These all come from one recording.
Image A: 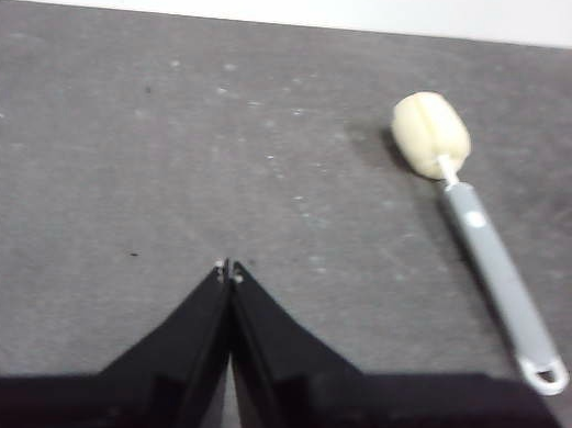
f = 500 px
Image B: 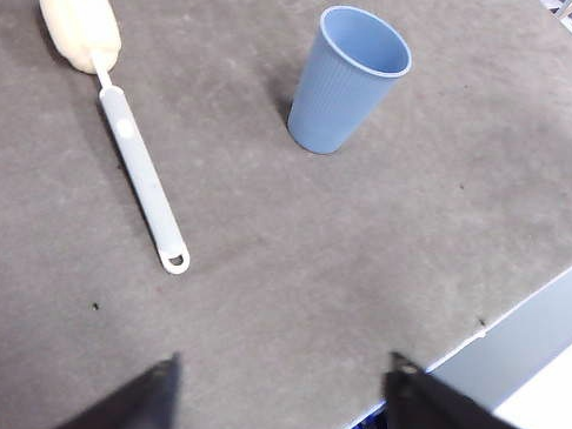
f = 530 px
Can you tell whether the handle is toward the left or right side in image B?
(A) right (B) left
(B) left
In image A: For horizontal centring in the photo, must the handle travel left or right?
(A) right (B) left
(B) left
